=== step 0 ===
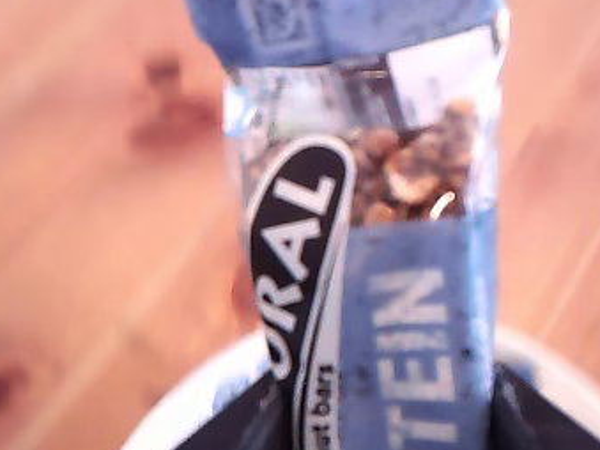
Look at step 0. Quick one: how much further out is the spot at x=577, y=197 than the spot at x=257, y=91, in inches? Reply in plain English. The spot at x=577, y=197 is farther by 8.6 in.
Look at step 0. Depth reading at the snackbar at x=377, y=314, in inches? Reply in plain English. It's 4.5 in away.
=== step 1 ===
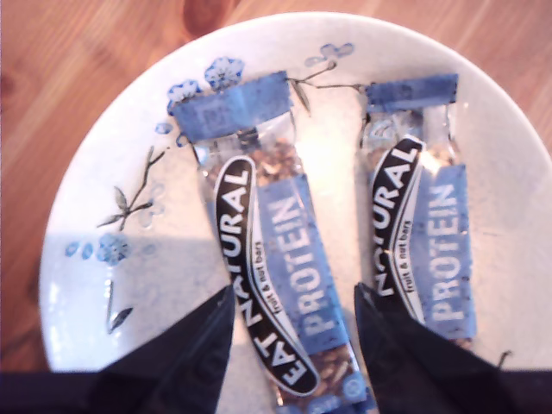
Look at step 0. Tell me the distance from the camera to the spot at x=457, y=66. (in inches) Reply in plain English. About 4.5 in.
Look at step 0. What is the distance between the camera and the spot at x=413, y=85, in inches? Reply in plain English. About 4.5 in.
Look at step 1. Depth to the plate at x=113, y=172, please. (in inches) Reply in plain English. The camera is 5.7 in from the plate at x=113, y=172.
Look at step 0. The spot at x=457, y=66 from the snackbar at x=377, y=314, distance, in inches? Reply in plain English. That's roughly 1.5 in.
